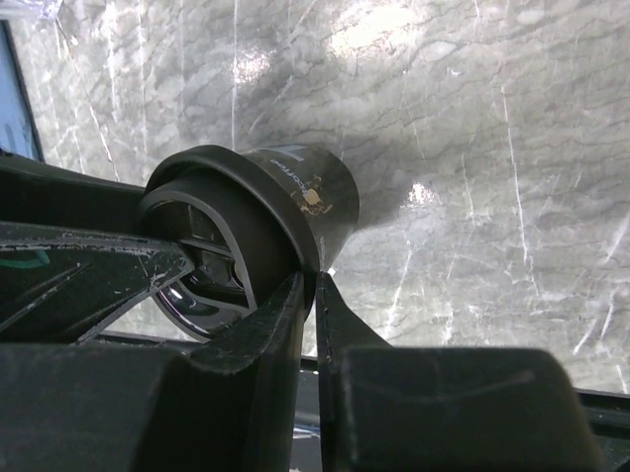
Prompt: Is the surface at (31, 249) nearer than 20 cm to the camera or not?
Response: yes

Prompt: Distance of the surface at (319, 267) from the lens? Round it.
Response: about 15 cm

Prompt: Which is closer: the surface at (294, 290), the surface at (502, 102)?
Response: the surface at (294, 290)

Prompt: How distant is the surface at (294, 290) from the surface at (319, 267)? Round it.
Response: about 3 cm

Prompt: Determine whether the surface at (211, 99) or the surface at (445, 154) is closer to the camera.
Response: the surface at (445, 154)

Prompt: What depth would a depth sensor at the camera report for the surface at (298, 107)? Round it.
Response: about 22 cm

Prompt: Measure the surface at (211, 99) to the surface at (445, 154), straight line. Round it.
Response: about 15 cm

